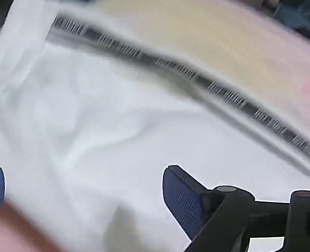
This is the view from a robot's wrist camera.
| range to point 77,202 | 9.3 inches |
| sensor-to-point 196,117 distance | 13.8 inches |
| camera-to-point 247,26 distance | 24.5 inches |
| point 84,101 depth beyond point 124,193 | 1.5 inches |
